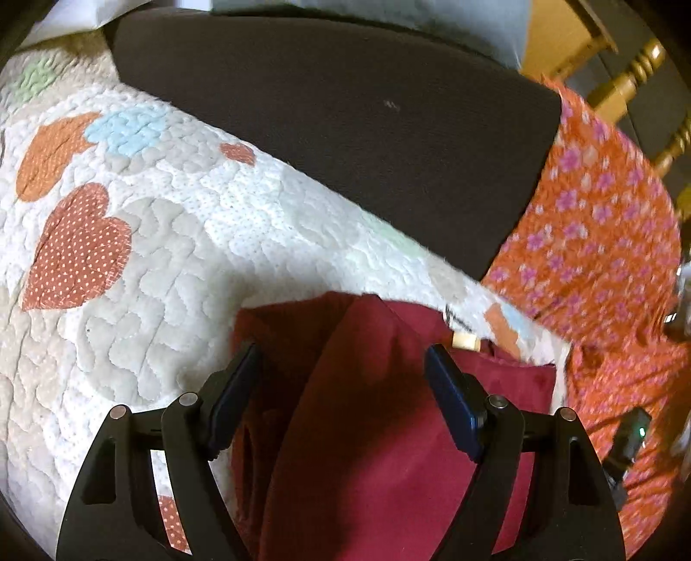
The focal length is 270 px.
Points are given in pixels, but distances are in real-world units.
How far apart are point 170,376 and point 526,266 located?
0.430 m

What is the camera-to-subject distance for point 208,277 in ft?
0.498

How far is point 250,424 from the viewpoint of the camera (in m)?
0.112

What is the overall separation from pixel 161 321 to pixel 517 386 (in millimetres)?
324

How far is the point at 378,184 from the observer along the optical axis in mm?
272

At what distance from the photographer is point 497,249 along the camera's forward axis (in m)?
0.317

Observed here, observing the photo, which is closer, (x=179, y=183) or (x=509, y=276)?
(x=179, y=183)

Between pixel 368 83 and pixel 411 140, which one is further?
pixel 411 140

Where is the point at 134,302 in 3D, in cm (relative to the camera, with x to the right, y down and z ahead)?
(-12.1, 1.2, 12.0)

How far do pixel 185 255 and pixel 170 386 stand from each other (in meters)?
0.081

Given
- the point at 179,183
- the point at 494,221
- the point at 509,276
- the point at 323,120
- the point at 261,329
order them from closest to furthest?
the point at 261,329
the point at 179,183
the point at 323,120
the point at 494,221
the point at 509,276

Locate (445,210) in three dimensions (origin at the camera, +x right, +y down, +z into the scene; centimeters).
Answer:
(12.0, -8.4, 28.4)

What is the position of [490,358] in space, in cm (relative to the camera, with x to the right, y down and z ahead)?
(14.1, 7.2, 21.8)

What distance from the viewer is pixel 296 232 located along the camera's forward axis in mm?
203

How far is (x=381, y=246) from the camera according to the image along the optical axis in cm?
25.3

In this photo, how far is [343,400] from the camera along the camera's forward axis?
123 millimetres

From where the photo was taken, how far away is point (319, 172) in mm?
268

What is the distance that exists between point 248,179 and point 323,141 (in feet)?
0.303

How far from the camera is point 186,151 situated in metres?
0.179

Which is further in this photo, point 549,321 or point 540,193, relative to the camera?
point 549,321

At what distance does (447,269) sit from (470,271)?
70 mm

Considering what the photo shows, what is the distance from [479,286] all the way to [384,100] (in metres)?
0.277

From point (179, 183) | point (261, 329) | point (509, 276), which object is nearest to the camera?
point (261, 329)
